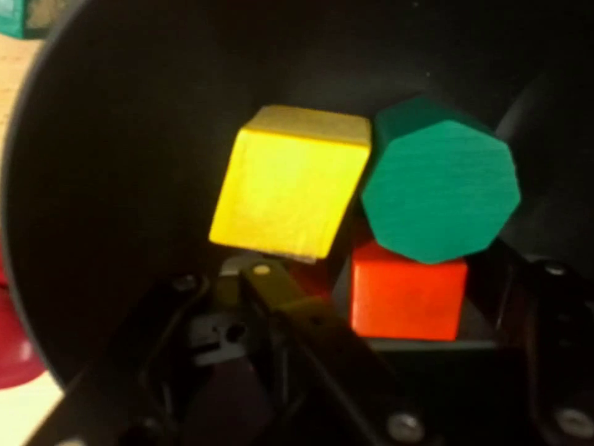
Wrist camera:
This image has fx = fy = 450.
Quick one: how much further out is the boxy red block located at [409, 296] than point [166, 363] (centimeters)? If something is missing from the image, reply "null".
4 cm
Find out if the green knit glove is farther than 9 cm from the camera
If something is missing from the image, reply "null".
null
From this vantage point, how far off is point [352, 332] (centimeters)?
9 cm
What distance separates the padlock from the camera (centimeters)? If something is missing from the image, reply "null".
null
